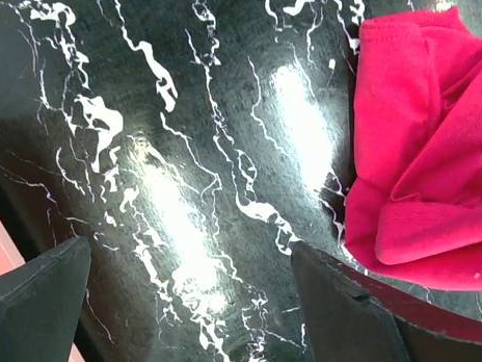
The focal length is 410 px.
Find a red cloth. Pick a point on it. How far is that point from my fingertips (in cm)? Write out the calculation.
Where the fingertips would meet: at (190, 249), depth ≈ 14.9 cm
Red cloth: at (437, 198), depth ≈ 29.0 cm
Forward = object depth - fingertip depth = 29.0 - 14.9 = 14.1 cm
Right of the fingertips ≈ 17.7 cm
Down from the fingertips ≈ -1.8 cm
Straight-line distance = sqrt(forward^2 + right^2 + down^2) = sqrt(14.1^2 + 17.7^2 + (-1.8)^2) = 22.7 cm
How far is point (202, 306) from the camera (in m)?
0.347
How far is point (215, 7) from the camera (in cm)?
28.4
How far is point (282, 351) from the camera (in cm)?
35.9
